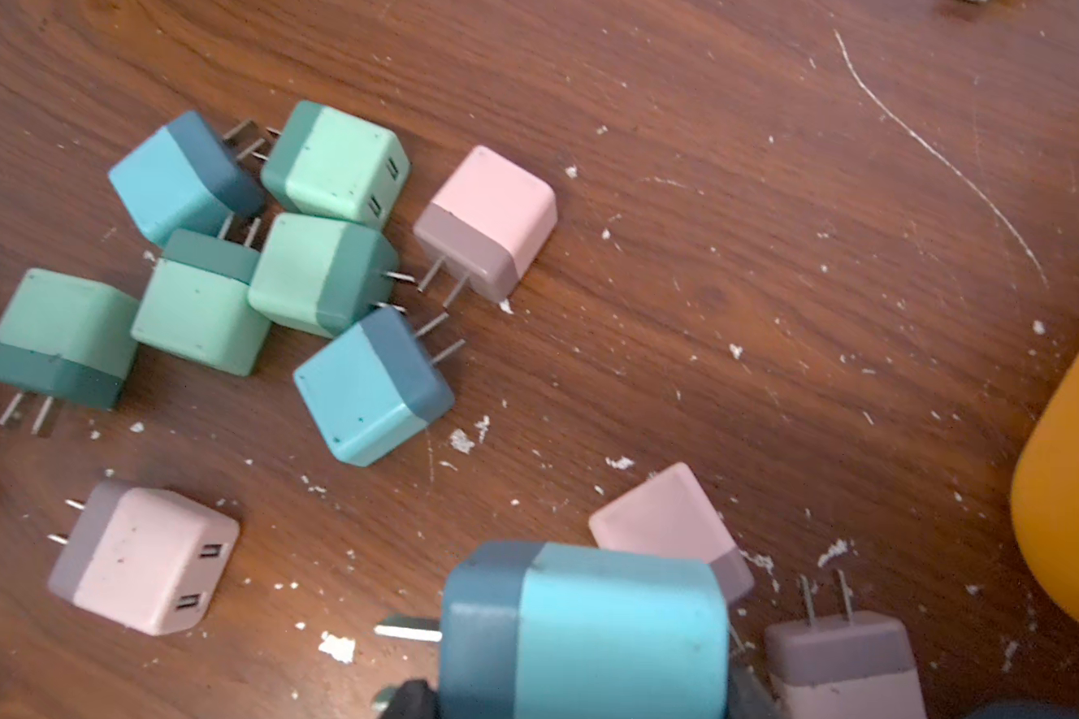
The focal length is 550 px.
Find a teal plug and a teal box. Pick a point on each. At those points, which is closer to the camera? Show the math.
Teal plug: at (181, 183), depth ≈ 24.9 cm
Teal box: at (370, 386), depth ≈ 21.8 cm
Compare the depths: 21.8 < 24.9
Closer: teal box
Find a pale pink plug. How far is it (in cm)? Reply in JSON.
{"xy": [148, 548], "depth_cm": 20.6}
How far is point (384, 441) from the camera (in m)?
0.221
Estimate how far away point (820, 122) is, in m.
0.269
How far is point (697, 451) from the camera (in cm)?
22.9
